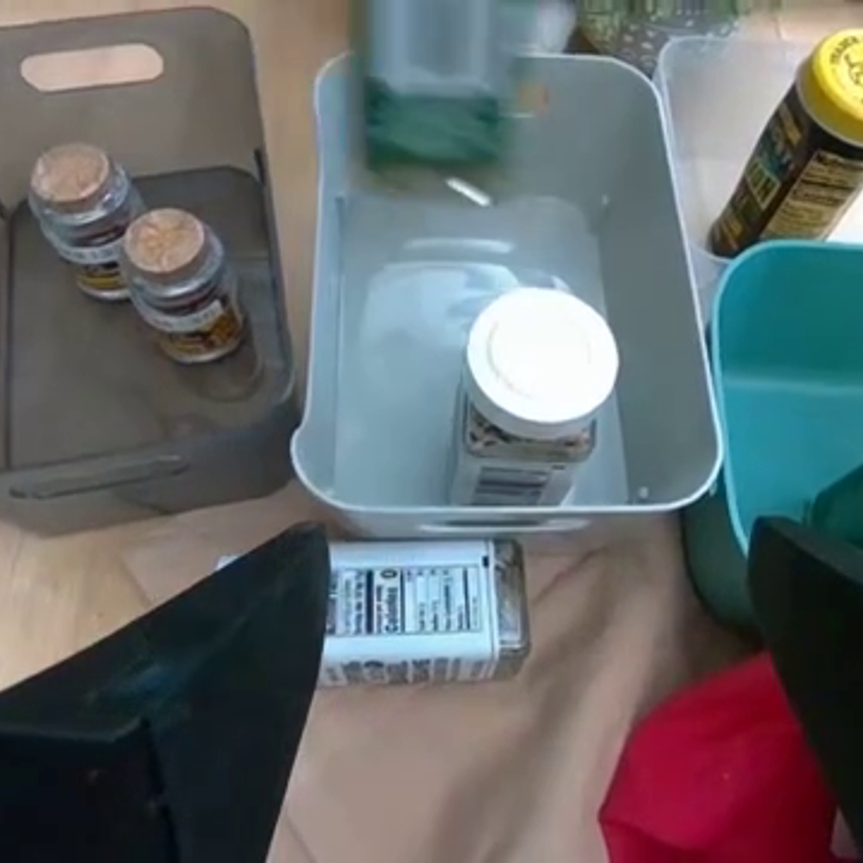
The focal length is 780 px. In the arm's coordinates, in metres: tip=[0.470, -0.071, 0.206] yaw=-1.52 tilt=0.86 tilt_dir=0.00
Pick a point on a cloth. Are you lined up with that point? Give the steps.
Cloth: at (451, 775)
Going straight down, the gripper lands at: (452, 741)
Error right in the image: about -0.001 m
Error up in the image: about -0.012 m
Image right, in the arm's axes = (cos(yaw), sin(yaw)) = (cos(-1.52), sin(-1.52)) = (0.051, -0.999)
Image up, in the arm's axes = (-sin(yaw), cos(yaw)) = (0.999, 0.051)
Move = error right * image right + error up * image up = -0.001 * (0.051, -0.999) + (-0.012) * (0.999, 0.051) = (-0.012, 0.000) m
Target = tip + move = (0.470, -0.071) + (-0.012, 0.000) = (0.458, -0.071) m
Length of the move = sqrt((-0.012)^2 + 0.000^2) = 0.012 m
Lined up (within 0.02 m)? 0.012 < 0.02, so yes
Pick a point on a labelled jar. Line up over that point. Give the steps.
Labelled jar: at (85, 200)
Going straight down, the gripper lands at: (452, 741)
Error right in the image: about -0.148 m
Error up in the image: about 0.186 m
Image right, in the arm's axes = (cos(yaw), sin(yaw)) = (cos(-1.52), sin(-1.52)) = (0.051, -0.999)
Image up, in the arm's axes = (-sin(yaw), cos(yaw)) = (0.999, 0.051)
Move = error right * image right + error up * image up = -0.148 * (0.051, -0.999) + 0.186 * (0.999, 0.051) = (0.178, 0.157) m
Target = tip + move = (0.470, -0.071) + (0.178, 0.157) = (0.648, 0.086) m
Length of the move = sqrt(0.178^2 + 0.157^2) = 0.237 m
Lined up before the move (within 0.02 m)? 0.237 >= 0.02, so no
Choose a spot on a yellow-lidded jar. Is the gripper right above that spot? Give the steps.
Yellow-lidded jar: at (857, 106)
Going straight down, the gripper lands at: (452, 741)
Error right in the image: about 0.141 m
Error up in the image: about 0.204 m
Image right, in the arm's axes = (cos(yaw), sin(yaw)) = (cos(-1.52), sin(-1.52)) = (0.051, -0.999)
Image up, in the arm's axes = (-sin(yaw), cos(yaw)) = (0.999, 0.051)
Move = error right * image right + error up * image up = 0.141 * (0.051, -0.999) + 0.204 * (0.999, 0.051) = (0.211, -0.130) m
Target = tip + move = (0.470, -0.071) + (0.211, -0.130) = (0.681, -0.201) m
Length of the move = sqrt(0.211^2 + (-0.130)^2) = 0.248 m
Lined up (within 0.02 m)? 0.248 >= 0.02, so no
